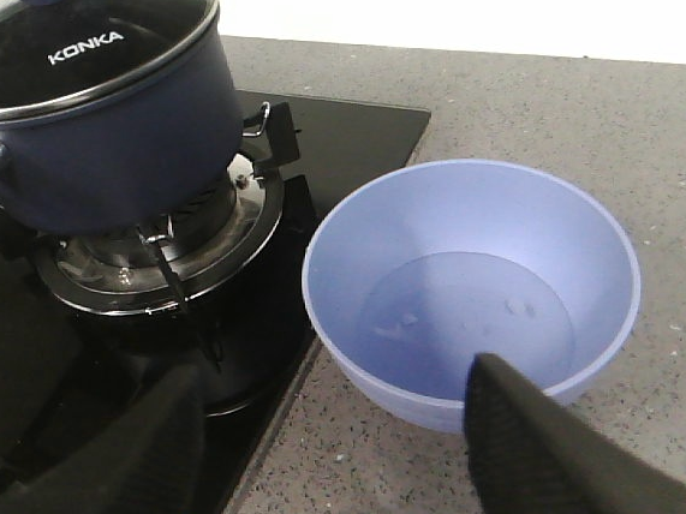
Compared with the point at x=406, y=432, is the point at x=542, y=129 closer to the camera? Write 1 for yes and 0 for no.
0
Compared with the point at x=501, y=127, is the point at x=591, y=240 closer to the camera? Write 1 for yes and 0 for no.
1
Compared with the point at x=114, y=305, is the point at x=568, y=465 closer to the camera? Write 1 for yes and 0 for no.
1
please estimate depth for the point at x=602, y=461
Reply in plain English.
Around 0.077 m.
